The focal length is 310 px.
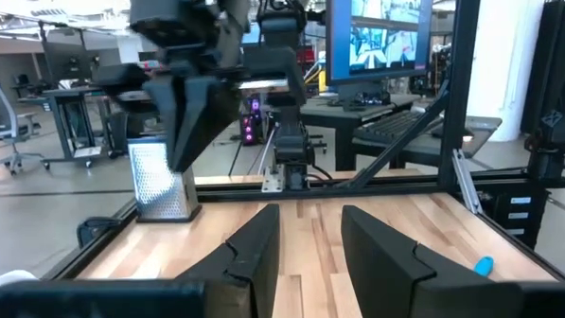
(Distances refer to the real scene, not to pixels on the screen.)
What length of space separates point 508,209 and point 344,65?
617 mm

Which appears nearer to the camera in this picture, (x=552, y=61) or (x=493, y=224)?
(x=493, y=224)

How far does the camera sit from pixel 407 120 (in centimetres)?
109.2

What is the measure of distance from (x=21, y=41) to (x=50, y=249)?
3.552 meters

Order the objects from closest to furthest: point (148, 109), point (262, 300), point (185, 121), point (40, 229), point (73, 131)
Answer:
point (262, 300), point (185, 121), point (148, 109), point (40, 229), point (73, 131)

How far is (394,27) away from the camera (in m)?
1.165

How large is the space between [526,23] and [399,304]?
4.591m

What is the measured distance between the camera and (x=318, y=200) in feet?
2.344

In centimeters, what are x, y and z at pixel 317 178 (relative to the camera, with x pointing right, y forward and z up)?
(8.9, 77.9, -4.9)

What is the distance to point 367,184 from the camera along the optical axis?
755mm

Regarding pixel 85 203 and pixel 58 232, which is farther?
pixel 85 203

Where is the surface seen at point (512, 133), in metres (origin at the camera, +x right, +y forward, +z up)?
(2.872, 3.784, 0.313)

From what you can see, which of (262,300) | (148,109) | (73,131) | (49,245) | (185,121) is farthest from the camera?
(73,131)

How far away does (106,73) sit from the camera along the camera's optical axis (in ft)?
0.890

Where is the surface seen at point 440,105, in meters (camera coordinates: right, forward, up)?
(0.347, 0.670, 0.117)

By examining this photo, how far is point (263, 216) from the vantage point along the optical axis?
0.094 metres

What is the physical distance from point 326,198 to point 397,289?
66.6 cm

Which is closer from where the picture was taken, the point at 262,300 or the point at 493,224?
the point at 262,300

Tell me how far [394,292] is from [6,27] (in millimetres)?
5716

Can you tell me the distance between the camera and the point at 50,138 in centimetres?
443.7

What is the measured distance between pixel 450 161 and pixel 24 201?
370.3cm

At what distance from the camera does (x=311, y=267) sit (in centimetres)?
48.1

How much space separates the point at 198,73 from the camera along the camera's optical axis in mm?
262
